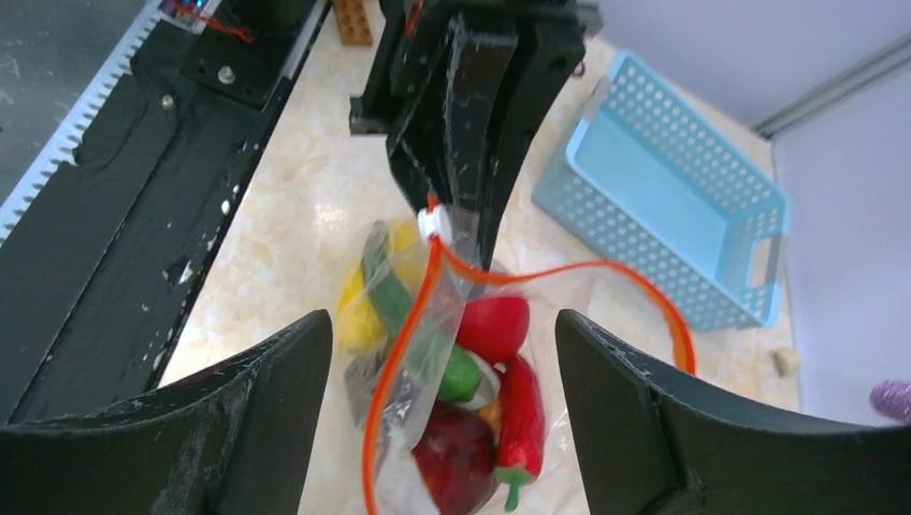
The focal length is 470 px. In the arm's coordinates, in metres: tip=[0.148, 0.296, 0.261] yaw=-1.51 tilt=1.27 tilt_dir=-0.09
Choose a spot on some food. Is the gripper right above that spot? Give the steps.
Food: at (520, 453)
Going straight down, the gripper lands at: (306, 392)
Offset right in the image: about 0.101 m
Offset up in the image: about -0.042 m
Image right, in the arm's axes = (cos(yaw), sin(yaw)) = (cos(-1.51), sin(-1.51)) = (0.061, -0.998)
Image up, in the arm's axes = (-sin(yaw), cos(yaw)) = (0.998, 0.061)
Move = offset right * image right + offset up * image up = 0.101 * (0.061, -0.998) + (-0.042) * (0.998, 0.061) = (-0.036, -0.103) m
New position = tip + move = (0.148, 0.296) + (-0.036, -0.103) = (0.112, 0.193) m
Distance to move = sqrt((-0.036)^2 + (-0.103)^2) = 0.109 m
Lined up (within 0.02 m)? 0.109 >= 0.02, so no
